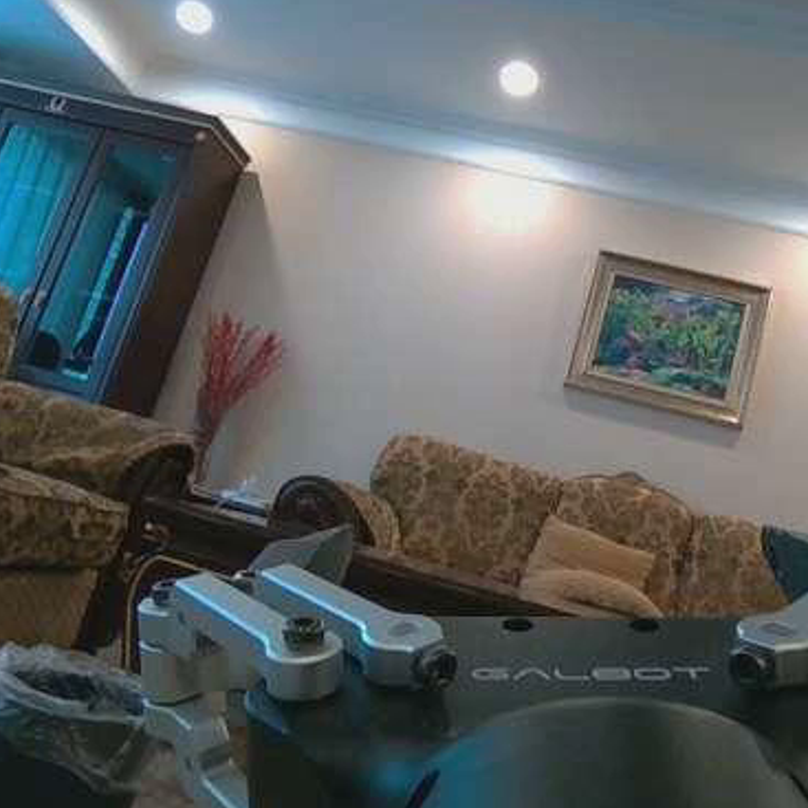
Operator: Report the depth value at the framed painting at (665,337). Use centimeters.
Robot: I'd estimate 387.8 centimeters.
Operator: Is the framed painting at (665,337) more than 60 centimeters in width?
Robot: yes
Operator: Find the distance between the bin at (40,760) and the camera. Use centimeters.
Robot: 101.8 centimeters, roughly.
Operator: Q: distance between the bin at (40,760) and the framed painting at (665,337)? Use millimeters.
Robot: 3158 millimeters
